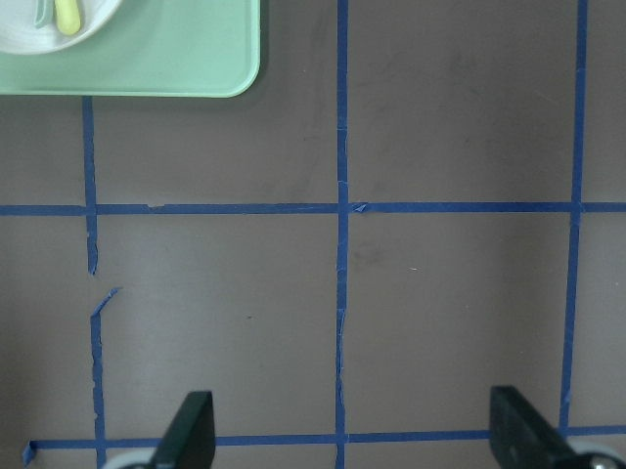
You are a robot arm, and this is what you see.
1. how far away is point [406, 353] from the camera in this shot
Looks like 18.3 inches.
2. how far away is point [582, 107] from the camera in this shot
Looks like 17.7 inches.
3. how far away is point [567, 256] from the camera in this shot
Looks like 18.2 inches.
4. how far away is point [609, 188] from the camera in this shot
Looks like 18.0 inches.
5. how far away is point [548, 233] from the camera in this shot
Looks like 18.1 inches.
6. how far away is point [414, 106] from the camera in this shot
Looks like 17.4 inches.
